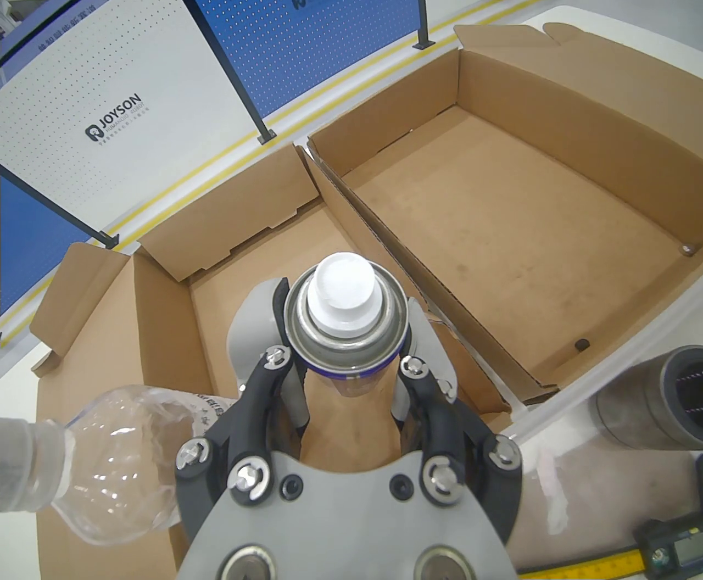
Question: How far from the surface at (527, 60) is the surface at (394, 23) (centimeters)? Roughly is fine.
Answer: Approximately 239 cm.

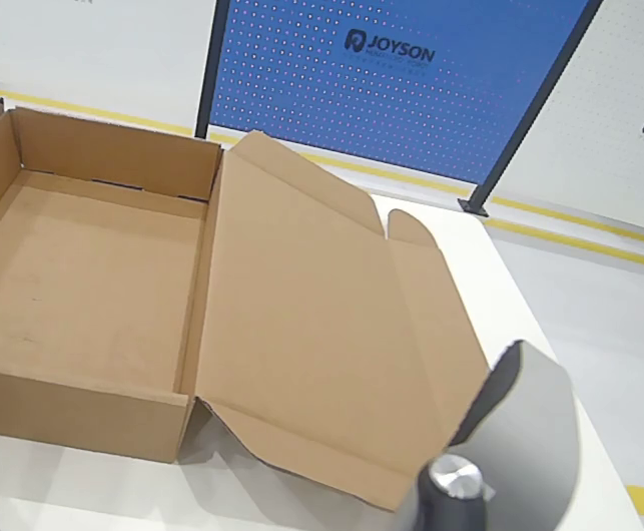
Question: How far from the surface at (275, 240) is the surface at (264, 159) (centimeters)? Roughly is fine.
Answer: Approximately 13 cm.

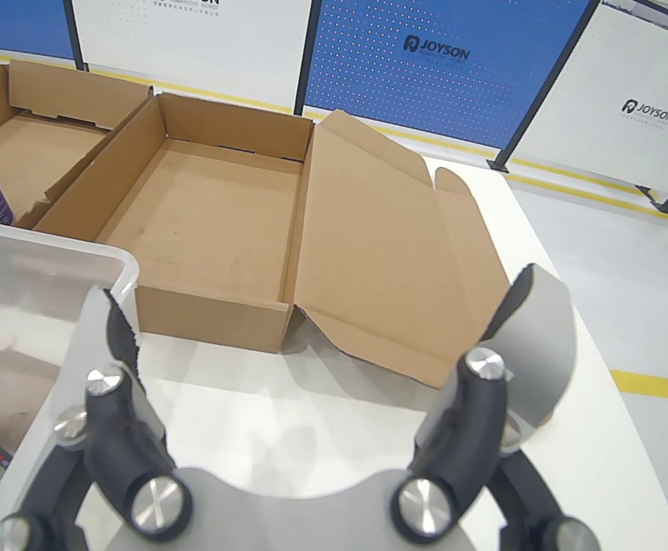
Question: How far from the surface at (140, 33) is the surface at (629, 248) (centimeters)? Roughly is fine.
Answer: Approximately 325 cm.

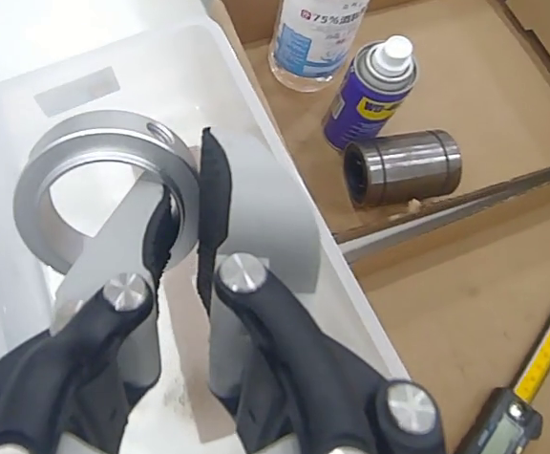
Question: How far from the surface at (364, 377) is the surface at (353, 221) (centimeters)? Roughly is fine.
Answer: Approximately 30 cm.

